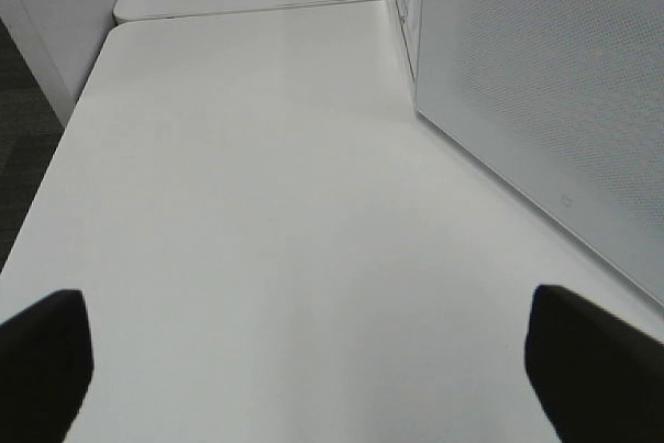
If I wanted my jaws lined up with the microwave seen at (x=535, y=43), how far would I slide sideways?
a. right 15 centimetres
b. left 15 centimetres
a.
Which way, up or down in the wrist camera picture, should the jaws move so they point straight at the microwave?
a. up
b. down
a.
Estimate how far from the lens the microwave is.
a. 36 centimetres
b. 18 centimetres
a.
